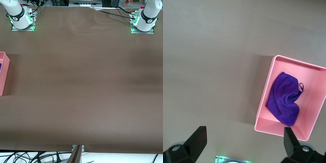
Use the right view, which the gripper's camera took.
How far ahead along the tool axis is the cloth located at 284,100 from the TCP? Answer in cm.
41.0 cm
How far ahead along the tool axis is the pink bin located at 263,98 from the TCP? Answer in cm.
35.2 cm
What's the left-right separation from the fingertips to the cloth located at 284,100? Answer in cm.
14.0 cm right
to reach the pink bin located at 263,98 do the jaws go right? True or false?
true
